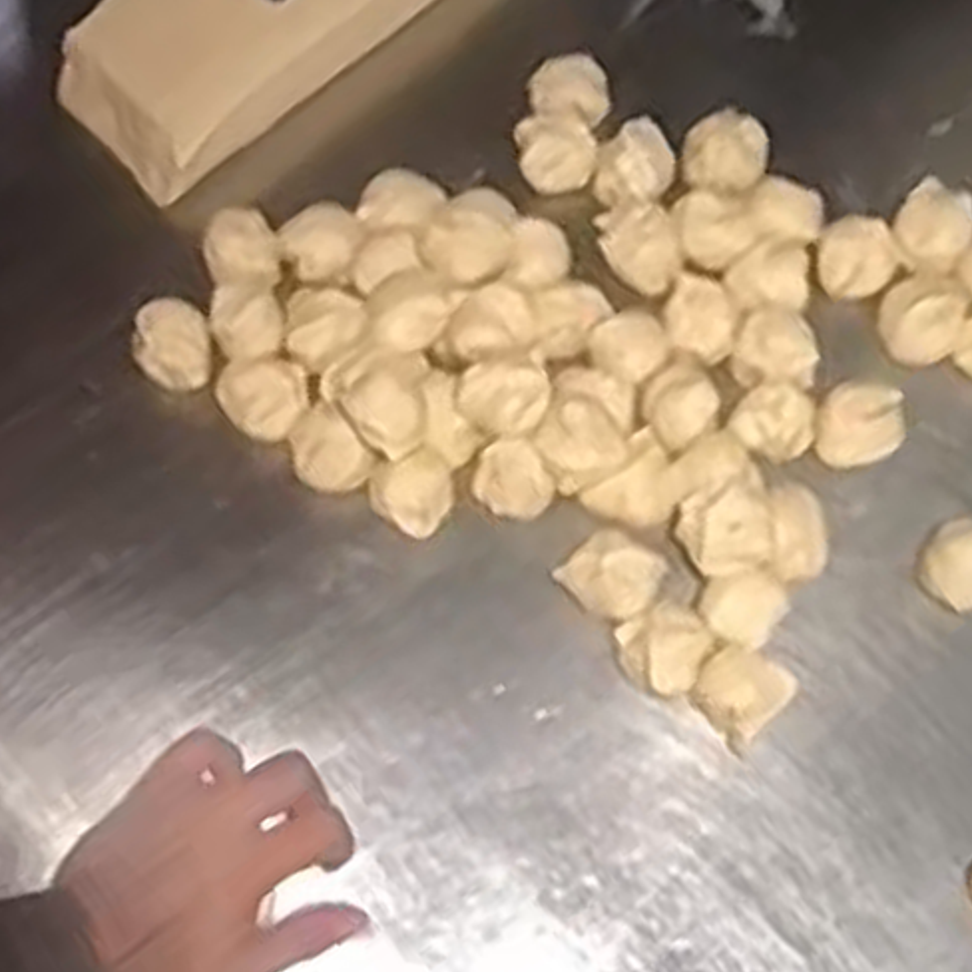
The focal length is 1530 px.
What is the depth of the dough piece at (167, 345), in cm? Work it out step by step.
Opposite edges: (172, 297), (172, 393)
Real size ~ 5.0 cm
Size in the image = 393 - 297 = 96 px
Depth = focal length * real size / size in the image = 1530 * 5.0 / 96 = 79.7 cm
